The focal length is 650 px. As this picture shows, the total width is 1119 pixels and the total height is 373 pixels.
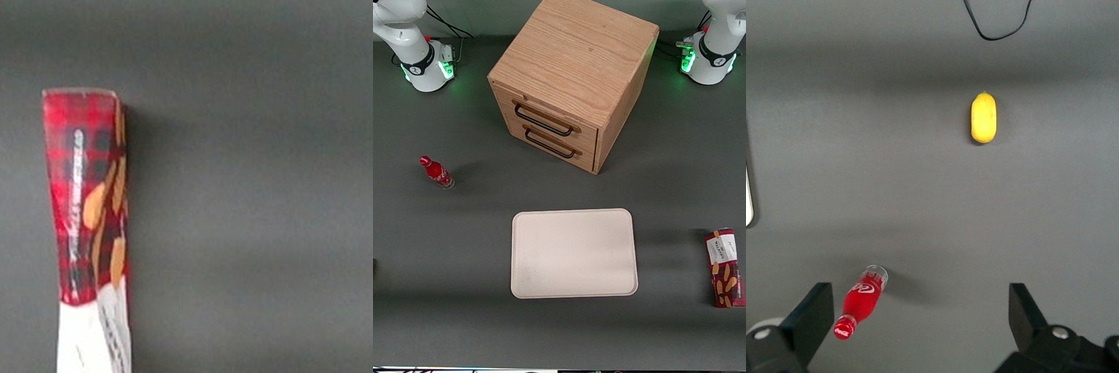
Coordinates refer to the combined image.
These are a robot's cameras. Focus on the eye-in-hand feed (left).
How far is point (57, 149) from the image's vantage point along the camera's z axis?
1.170 ft

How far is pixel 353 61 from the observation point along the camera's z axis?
19.13 inches

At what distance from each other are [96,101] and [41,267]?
159 mm

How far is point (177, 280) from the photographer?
47.6 centimetres

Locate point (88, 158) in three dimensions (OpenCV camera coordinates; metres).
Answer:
(-0.054, -0.014, 0.359)

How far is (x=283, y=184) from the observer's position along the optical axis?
18.99 inches

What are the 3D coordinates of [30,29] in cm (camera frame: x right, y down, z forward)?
(-10.9, -10.8, 46.4)

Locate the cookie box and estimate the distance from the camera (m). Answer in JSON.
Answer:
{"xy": [91, 293], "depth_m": 0.368}

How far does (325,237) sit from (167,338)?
0.453 ft

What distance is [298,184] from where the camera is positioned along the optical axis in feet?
1.586

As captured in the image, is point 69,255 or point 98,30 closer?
point 69,255

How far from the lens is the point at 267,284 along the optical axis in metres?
0.483

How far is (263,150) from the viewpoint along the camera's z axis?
0.481m

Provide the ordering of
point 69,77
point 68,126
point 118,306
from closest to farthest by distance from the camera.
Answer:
point 68,126, point 118,306, point 69,77

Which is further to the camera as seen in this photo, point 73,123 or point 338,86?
point 338,86

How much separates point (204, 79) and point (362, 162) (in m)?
0.129

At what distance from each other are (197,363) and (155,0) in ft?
0.860

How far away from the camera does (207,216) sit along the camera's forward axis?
0.478 m
